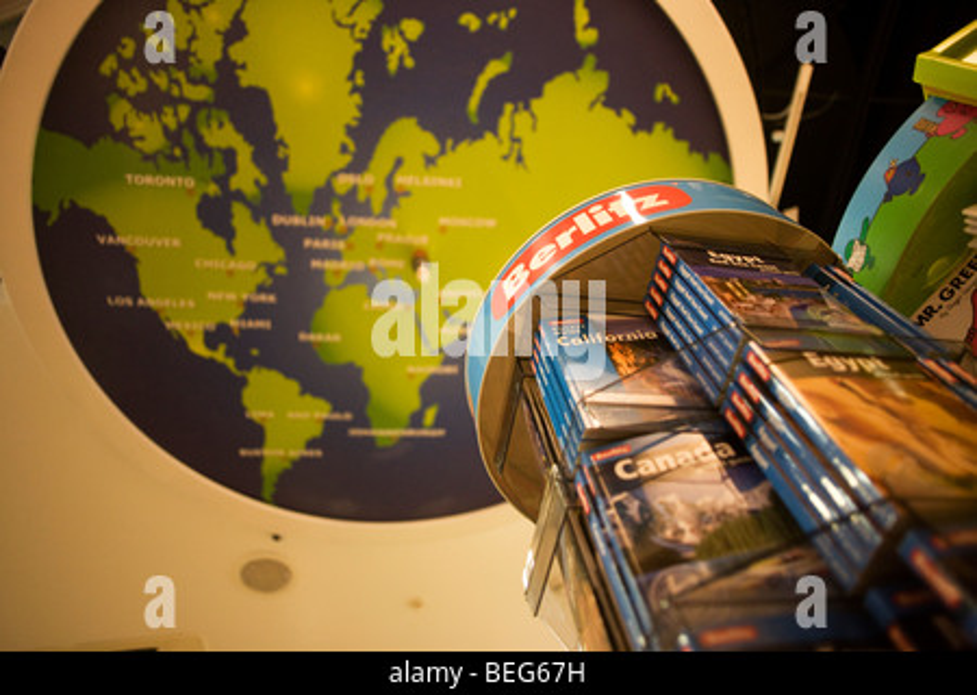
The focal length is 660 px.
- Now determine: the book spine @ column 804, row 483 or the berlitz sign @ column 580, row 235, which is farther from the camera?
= berlitz sign
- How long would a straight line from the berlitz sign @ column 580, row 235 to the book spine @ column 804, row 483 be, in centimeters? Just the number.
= 22.2
